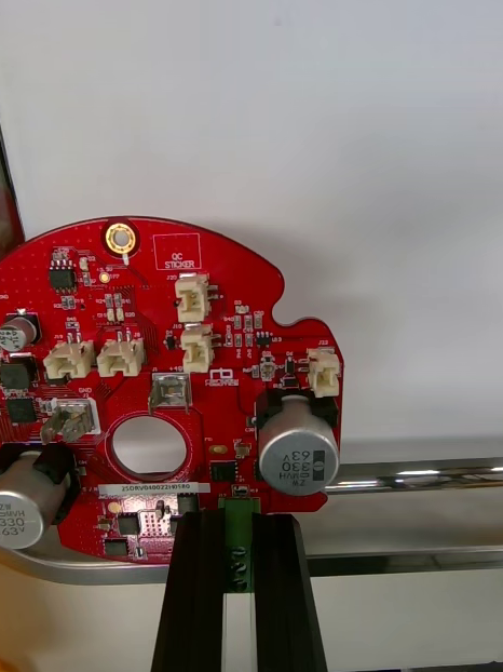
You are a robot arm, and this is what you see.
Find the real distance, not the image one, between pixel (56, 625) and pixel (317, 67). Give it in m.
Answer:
~0.248 meters
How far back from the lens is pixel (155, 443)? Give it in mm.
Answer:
~140 millimeters
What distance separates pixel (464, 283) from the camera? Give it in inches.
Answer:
~5.2 inches
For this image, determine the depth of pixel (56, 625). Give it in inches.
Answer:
~7.8 inches
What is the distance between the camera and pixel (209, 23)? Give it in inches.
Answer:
~3.9 inches
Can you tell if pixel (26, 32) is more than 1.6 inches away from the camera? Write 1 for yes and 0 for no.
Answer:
1
